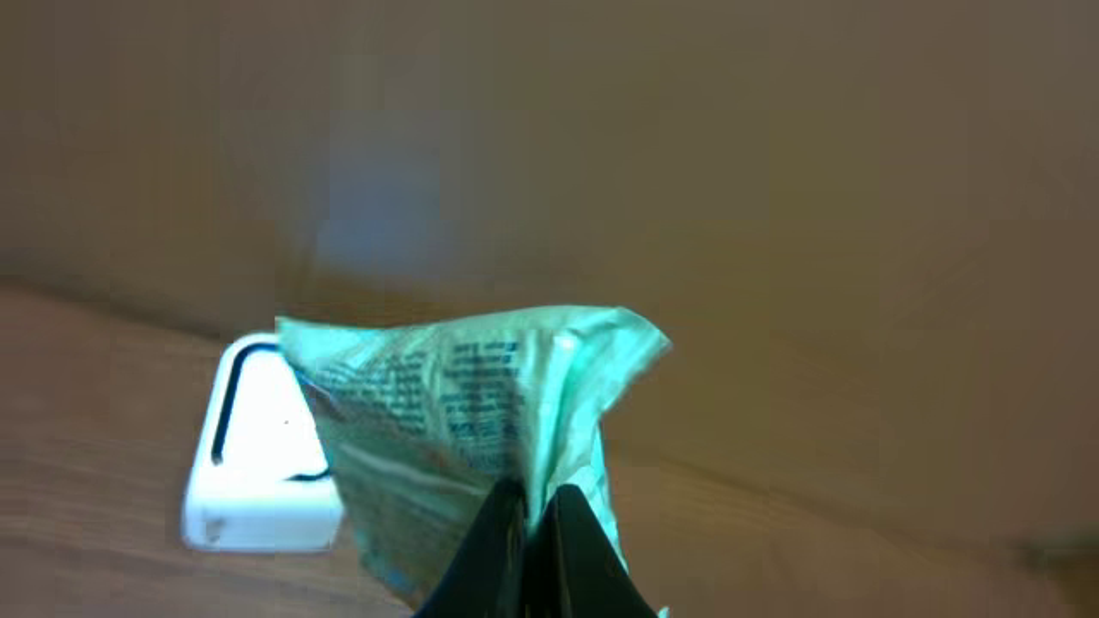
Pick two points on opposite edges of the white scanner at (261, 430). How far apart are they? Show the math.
Physical size ≈ 14.3 cm
Edge pixels: (261, 333), (261, 551)
Size in the image = 551 - 333 = 218 px
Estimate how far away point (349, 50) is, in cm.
28.4
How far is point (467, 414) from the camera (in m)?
0.094
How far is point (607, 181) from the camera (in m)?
0.324
